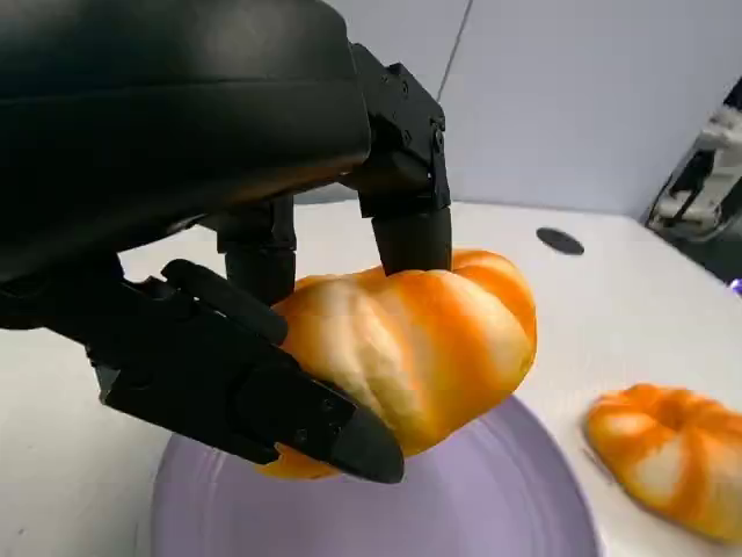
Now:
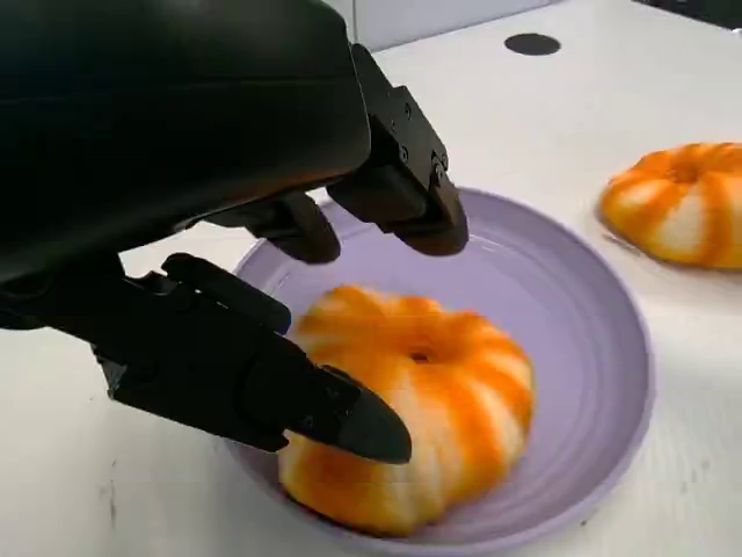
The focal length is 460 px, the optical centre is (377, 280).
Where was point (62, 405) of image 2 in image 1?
out of view
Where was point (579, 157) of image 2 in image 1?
[577, 362]
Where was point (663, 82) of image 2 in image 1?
[666, 317]
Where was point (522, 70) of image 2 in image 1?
[546, 261]
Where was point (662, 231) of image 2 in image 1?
[639, 468]
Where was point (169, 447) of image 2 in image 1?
[89, 531]
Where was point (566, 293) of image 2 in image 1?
[534, 500]
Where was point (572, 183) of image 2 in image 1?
[565, 386]
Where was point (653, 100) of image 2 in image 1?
[654, 330]
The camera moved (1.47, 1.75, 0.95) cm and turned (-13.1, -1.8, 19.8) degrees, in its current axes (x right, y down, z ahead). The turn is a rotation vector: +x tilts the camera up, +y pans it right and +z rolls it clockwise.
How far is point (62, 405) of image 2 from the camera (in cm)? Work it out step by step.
Match in image 1: out of view, so can't triangulate
Depth ≈ 22.0 cm
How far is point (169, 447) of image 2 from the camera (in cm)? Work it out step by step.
Match in image 1: (89, 531)
Lens distortion: small
Without the rotation = (89, 531) rotated by (13.1, 1.8, -19.8) degrees = (210, 474)
Disparity in x = 210 - 169 = 41 px
Pixels from centre = 210 - 377 = -167 px
Depth = (focal length * move right - pixels from centre * move ahead) / disparity = (460 * 1.47 - (-167) * 0.95) / 41 = (676.2 - (-158.65)) / 41 = 834.85 / 41 = 20.4 cm
